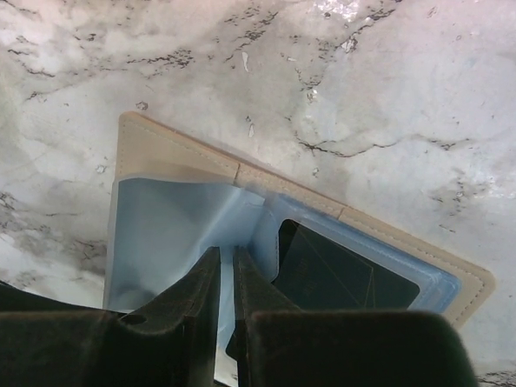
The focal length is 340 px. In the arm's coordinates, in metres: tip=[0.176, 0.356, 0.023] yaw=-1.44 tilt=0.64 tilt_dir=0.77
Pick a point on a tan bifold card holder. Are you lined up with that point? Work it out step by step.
Tan bifold card holder: at (187, 197)
Spot straight below the gripper: (235, 246)
Gap right in the picture ~ -0.021 m
Gap up in the picture ~ 0.022 m
Picture right, in the arm's axes = (cos(yaw), sin(yaw)) = (cos(-1.44), sin(-1.44)) = (0.130, -0.991)
Picture up, in the arm's axes = (-sin(yaw), cos(yaw)) = (0.991, 0.130)
Move = gap right * picture right + gap up * picture up = -0.021 * (0.130, -0.991) + 0.022 * (0.991, 0.130) = (0.019, 0.024) m
Goal = tip + move = (0.176, 0.356) + (0.019, 0.024) = (0.195, 0.380) m
Length of the move = sqrt(0.019**2 + 0.024**2) = 0.031 m
Lined up (within 0.02 m)? 0.031 >= 0.02, so no
